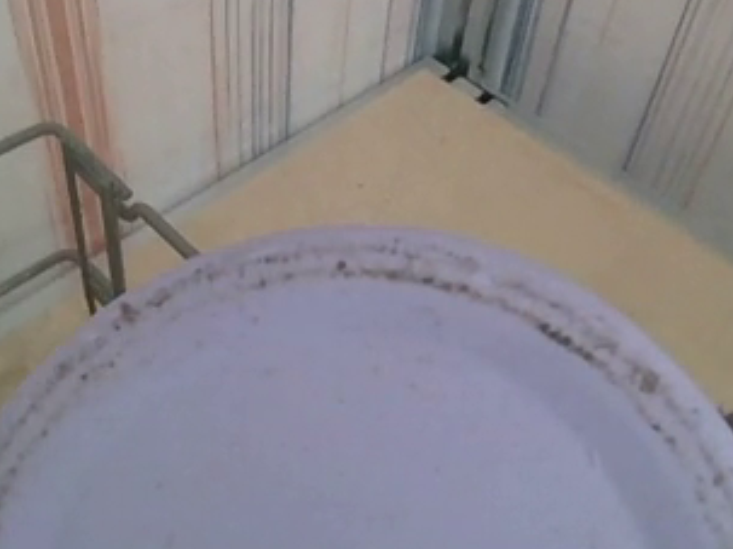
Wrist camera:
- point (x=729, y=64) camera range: 0.535 m.
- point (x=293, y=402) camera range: 0.075 m.
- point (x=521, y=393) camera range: 0.075 m.
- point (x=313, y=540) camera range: 0.073 m.
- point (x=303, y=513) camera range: 0.073 m.
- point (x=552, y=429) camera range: 0.074 m.
